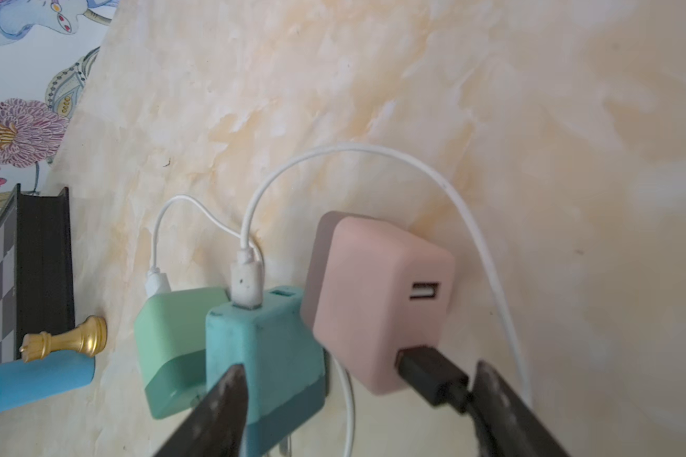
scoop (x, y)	scoop not visible
viewer distance to the pink charger	97 mm
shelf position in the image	not in this picture
